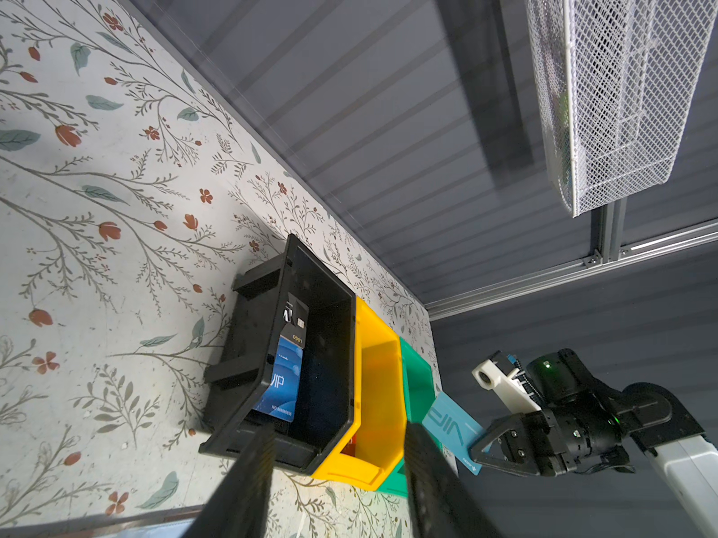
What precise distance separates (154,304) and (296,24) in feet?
1.12

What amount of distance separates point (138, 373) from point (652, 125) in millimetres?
593

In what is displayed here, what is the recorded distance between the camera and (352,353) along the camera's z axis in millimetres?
323

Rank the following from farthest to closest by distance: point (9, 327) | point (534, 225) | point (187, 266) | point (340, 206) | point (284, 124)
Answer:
point (534, 225) → point (340, 206) → point (284, 124) → point (187, 266) → point (9, 327)

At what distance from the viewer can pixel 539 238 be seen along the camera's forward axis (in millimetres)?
710

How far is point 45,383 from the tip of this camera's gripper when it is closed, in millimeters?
193

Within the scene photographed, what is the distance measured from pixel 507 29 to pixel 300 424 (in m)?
0.50

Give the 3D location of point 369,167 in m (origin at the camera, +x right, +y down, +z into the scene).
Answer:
(0.017, -0.165, 0.530)

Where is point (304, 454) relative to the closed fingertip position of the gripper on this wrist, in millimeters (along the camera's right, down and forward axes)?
(-44, 108, 177)

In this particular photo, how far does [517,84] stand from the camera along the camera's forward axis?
0.44m

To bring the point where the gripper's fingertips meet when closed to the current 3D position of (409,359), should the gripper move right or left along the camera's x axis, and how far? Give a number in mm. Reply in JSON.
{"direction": "right", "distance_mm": 83}

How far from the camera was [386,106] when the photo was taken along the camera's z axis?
44.9 centimetres

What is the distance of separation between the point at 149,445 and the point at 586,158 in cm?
53.1

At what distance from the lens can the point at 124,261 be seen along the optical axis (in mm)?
222

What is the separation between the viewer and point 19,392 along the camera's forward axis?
0.15 meters

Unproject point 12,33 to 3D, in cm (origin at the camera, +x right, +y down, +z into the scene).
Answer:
(-25.3, -16.1, 20.1)

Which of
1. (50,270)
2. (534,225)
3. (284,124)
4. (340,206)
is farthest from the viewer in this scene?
(534,225)

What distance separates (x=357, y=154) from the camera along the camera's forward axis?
19.98 inches

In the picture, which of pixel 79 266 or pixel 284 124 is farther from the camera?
pixel 284 124

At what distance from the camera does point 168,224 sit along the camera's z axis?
26.4 centimetres

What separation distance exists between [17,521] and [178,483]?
0.09 m

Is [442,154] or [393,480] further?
[442,154]

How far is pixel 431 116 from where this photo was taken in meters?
0.47

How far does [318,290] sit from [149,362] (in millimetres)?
178

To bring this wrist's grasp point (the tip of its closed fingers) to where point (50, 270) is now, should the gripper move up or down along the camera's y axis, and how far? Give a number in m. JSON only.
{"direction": "up", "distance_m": 0.050}

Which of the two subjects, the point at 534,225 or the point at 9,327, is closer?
the point at 9,327

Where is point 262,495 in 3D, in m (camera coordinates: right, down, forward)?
(-0.026, 0.056, 0.078)
